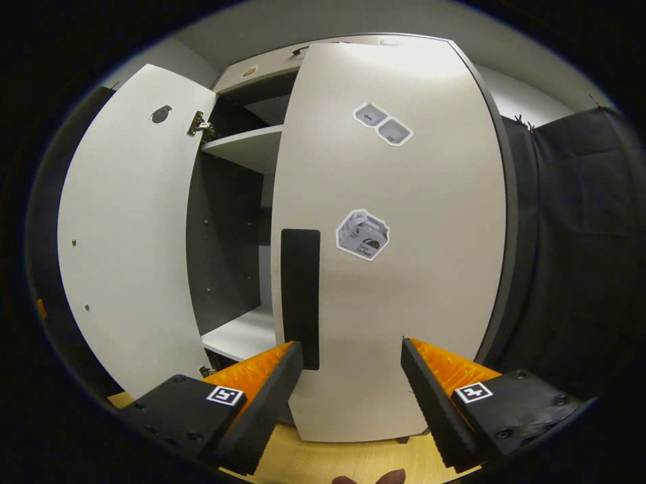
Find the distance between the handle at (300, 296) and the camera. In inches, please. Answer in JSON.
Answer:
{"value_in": 8.8}
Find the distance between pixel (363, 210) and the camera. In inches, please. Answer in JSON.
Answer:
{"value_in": 8.5}
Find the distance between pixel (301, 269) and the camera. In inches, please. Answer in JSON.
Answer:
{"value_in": 8.8}
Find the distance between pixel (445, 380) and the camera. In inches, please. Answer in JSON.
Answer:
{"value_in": 2.8}
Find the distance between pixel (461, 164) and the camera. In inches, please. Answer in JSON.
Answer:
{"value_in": 7.4}
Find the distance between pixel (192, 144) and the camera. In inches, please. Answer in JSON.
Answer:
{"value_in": 12.4}
